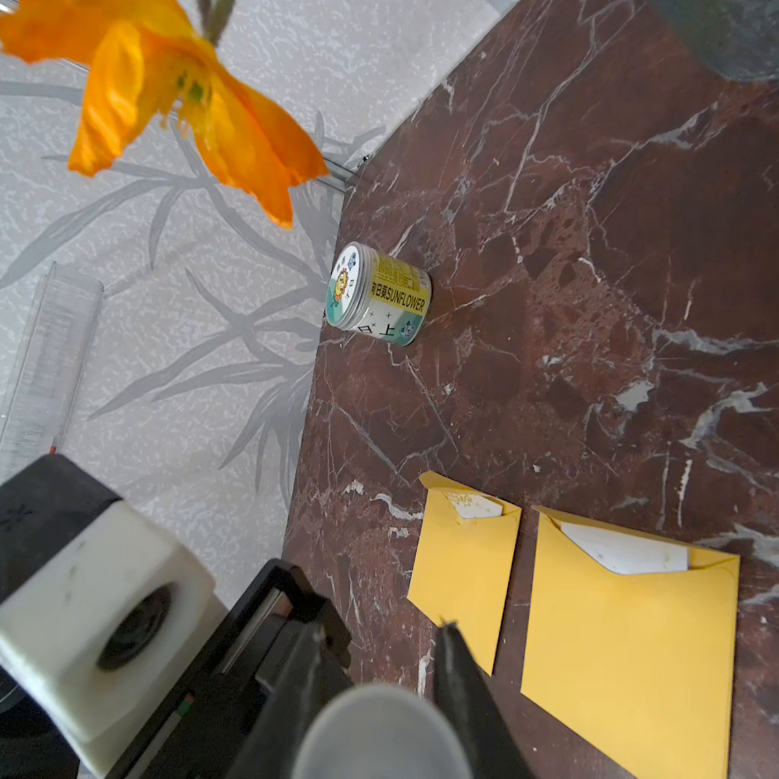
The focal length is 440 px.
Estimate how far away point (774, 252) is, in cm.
20.8
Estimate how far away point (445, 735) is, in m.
0.064
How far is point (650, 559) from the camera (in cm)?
22.6
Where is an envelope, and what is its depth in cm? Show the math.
Location: (628, 669)
Edge pixels: (527, 637), (733, 654)
Size in pixels = √((733 - 527)² + (654 - 637)²) = 207 px
Actual size ≈ 11.2 cm
Distance = focal length × actual size / size in pixels = 440 × 11.2 / 207 = 23.8 cm
